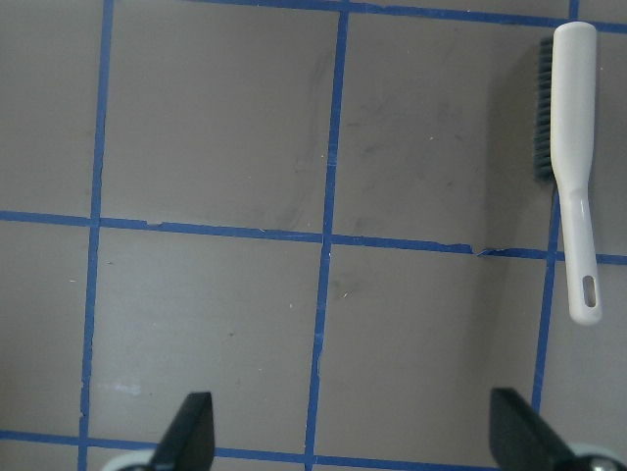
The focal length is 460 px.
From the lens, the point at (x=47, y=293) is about 48.0 cm away.
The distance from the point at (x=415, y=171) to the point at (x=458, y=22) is 15.6 cm.
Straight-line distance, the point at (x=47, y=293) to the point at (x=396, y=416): 39.3 cm.
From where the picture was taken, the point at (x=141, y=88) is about 46.6 cm away.
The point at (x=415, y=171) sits 47.1 cm from the camera.
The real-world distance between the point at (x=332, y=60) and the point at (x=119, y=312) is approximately 34.5 cm.
